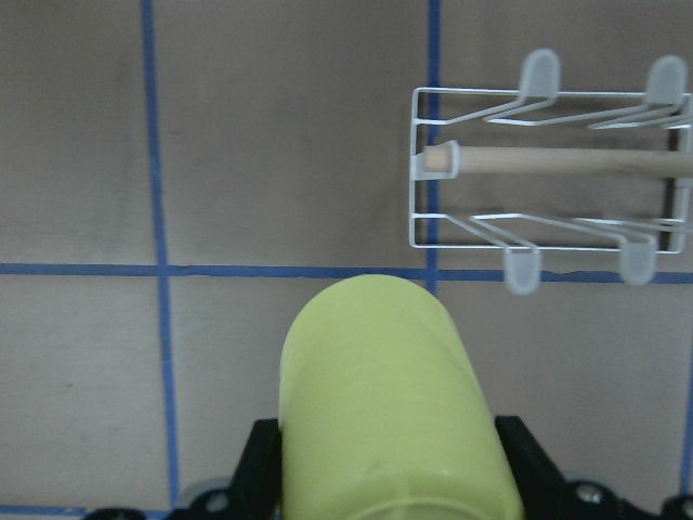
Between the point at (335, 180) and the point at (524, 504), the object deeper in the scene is the point at (335, 180).
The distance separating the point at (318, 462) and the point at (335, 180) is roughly 33.4 cm.
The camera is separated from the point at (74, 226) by 44.2 cm.
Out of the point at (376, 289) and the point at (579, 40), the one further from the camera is the point at (579, 40).
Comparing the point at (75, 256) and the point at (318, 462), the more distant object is the point at (75, 256).
